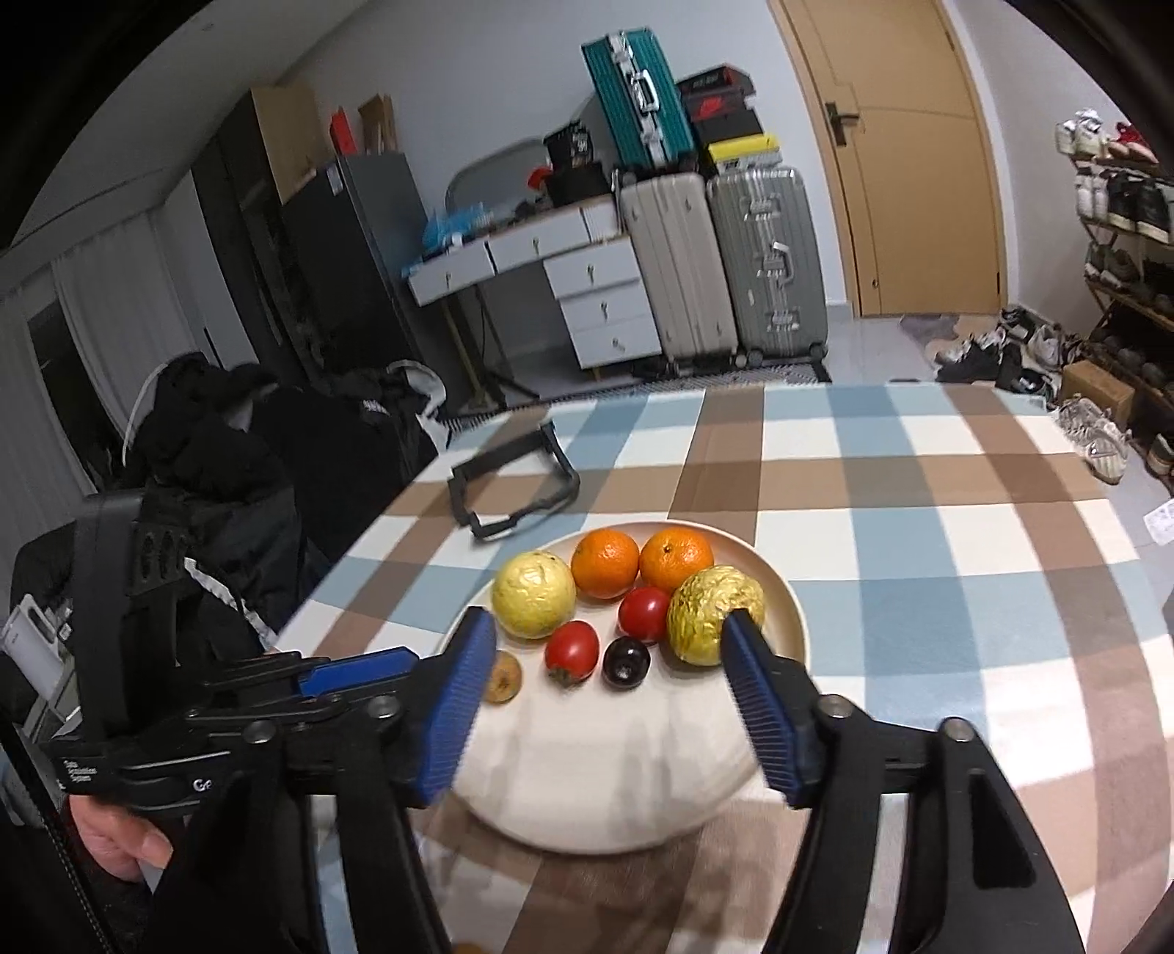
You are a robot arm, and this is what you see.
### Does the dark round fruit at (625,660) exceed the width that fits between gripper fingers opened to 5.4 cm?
No.

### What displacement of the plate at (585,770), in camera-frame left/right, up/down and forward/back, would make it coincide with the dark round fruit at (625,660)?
Right 1.9 cm, up 4.9 cm, forward 2.2 cm.

